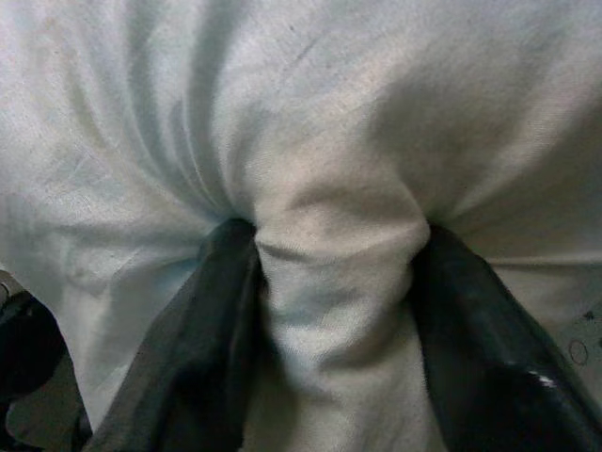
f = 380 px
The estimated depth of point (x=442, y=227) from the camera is 8cm.
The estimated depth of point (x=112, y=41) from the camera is 8cm.
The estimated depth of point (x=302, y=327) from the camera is 7cm.
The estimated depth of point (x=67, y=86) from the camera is 9cm.
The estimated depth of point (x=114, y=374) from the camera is 12cm.
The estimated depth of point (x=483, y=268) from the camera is 7cm.
